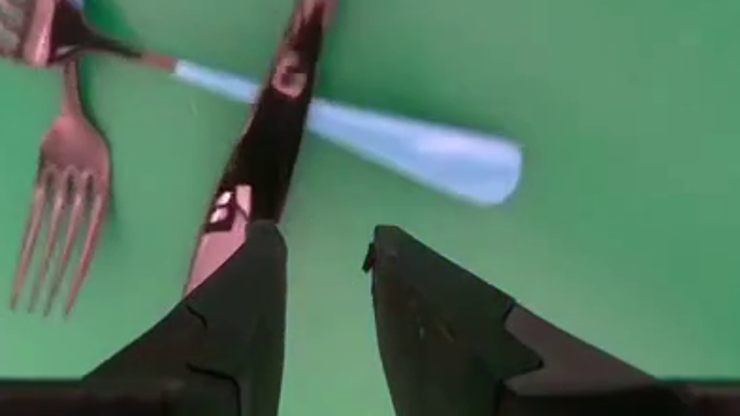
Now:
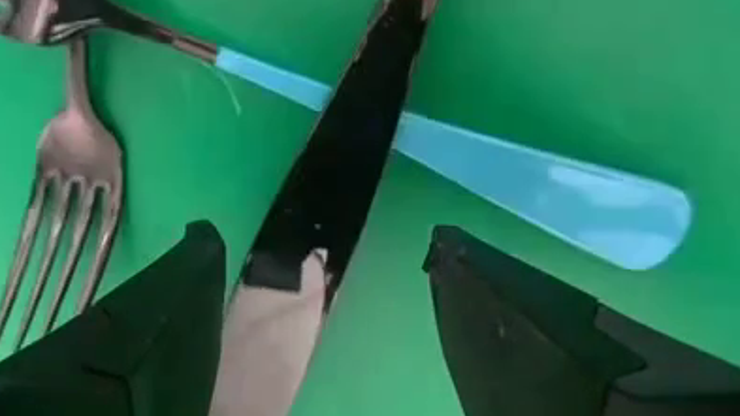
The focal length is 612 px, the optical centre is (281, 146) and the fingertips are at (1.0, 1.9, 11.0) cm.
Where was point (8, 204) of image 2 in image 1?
[16, 195]
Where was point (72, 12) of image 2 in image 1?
[64, 39]
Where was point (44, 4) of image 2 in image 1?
[44, 36]
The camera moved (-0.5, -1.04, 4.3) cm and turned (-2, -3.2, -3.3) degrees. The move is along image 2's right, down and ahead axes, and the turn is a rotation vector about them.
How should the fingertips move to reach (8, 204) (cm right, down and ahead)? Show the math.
Match in image 1: (16, 195)
Lens distortion: small
With the camera's turn undone = (16, 195) rotated by (2, 3.2, 3.3) degrees = (54, 159)
Parallax in x = 54 - 8 = 46 px
Pixels from centre = 54 - 281 = -227 px
Depth = (focal length * move right - pixels from centre * move ahead) / parallax = (612 * (-0.5) - (-227) * 4.3) / 46 = (-306 - (-976.1)) / 46 = 670.1 / 46 = 14.6 cm
Right of the camera = (x - centre x) * depth / focal length = (8 - 281) * 14.6 / 612 = -6.5 cm
Down from the camera = (y - centre y) * depth / focal length = (204 - 146) * 14.6 / 612 = 1.4 cm
Offset = (right, down, depth) - fingertips = (-6.5, 1.4, 14.6) - (1.0, 1.9, 11.0) = (-7.5, -0.5, 3.6) cm
Between the fingers? no
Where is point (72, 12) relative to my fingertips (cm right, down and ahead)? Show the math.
Match in image 1: (64, 39)
Lens distortion: small
With the camera's turn undone = (64, 39) rotated by (2, 3.2, 3.3) degrees = (107, 8)
Parallax in x = 107 - 72 = 35 px
Pixels from centre = 107 - 281 = -174 px
Depth = (focal length * move right - pixels from centre * move ahead) / parallax = (612 * (-0.5) - (-174) * 4.3) / 35 = (-306 - (-748.2)) / 35 = 442.2 / 35 = 12.6 cm
Right of the camera = (x - centre x) * depth / focal length = (72 - 281) * 12.6 / 612 = -4.3 cm
Down from the camera = (y - centre y) * depth / focal length = (12 - 146) * 12.6 / 612 = -2.8 cm
Offset = (right, down, depth) - fingertips = (-4.3, -2.8, 12.6) - (1.0, 1.9, 11.0) = (-5.3, -4.7, 1.6) cm
Between the fingers? no
